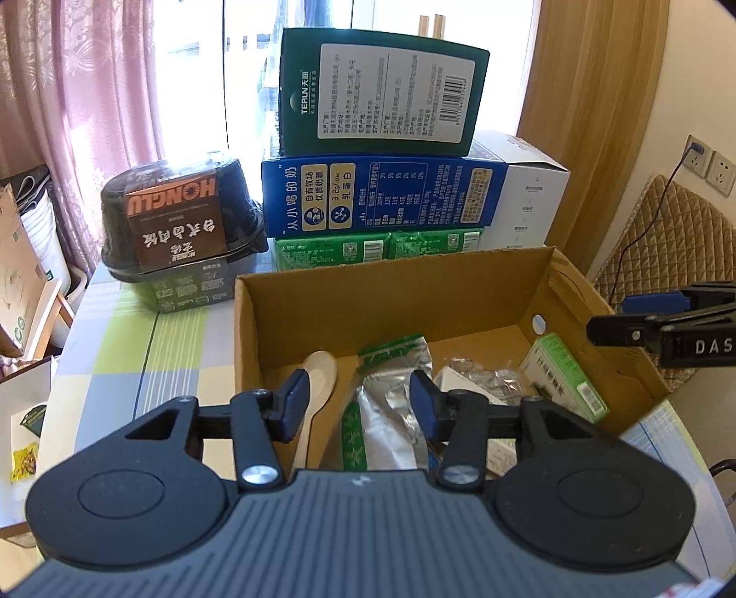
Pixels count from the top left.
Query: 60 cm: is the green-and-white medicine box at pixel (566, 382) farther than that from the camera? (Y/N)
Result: N.
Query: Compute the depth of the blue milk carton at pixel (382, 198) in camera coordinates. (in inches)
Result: Around 13.1 in.
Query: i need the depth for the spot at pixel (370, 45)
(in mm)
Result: Around 226 mm.
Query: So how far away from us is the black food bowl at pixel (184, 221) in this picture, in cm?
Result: Around 28.7 cm.
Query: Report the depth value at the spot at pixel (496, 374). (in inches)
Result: Around 12.2 in.
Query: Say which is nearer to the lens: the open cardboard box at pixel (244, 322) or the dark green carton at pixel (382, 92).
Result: The open cardboard box.
